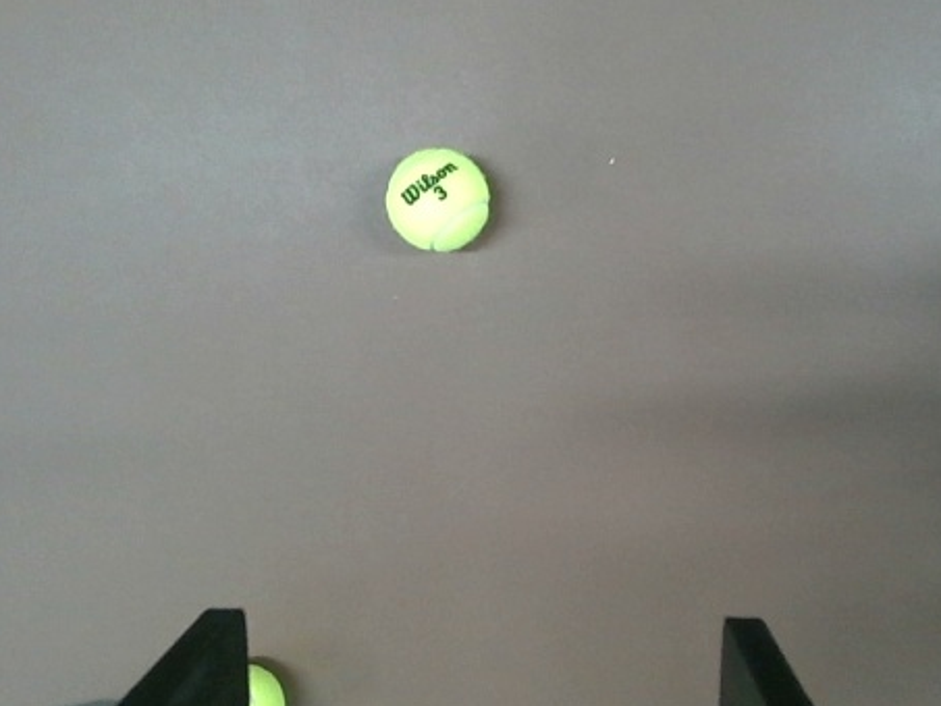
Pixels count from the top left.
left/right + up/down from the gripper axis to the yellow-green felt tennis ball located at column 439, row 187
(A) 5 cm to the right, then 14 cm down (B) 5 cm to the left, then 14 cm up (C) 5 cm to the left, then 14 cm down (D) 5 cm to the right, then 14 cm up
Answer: (B)
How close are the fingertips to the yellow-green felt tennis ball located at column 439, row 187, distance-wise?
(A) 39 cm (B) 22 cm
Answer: (A)
